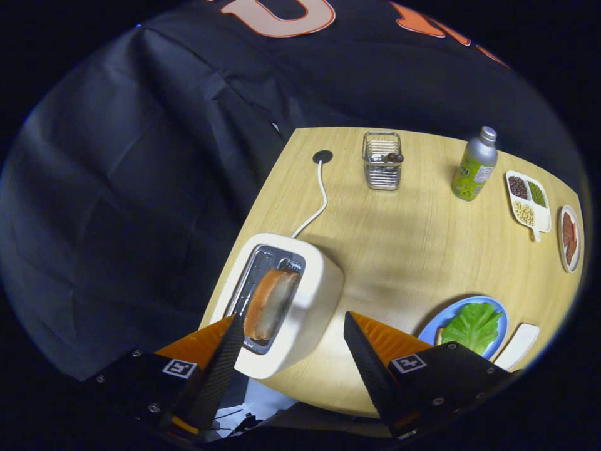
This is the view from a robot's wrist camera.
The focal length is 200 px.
Question: does the point at (x=410, y=316) sit further than 64 cm away from the lens
Answer: nope

Question: the wooden table at pixel (x=405, y=250) or the point at (x=425, y=294) nearer to camera
Answer: the point at (x=425, y=294)

Question: Report the depth value at the white toaster at pixel (x=311, y=294).
Answer: 22.5 cm

Question: How far back from the lens is the point at (x=373, y=191)?
Answer: 43.6 cm

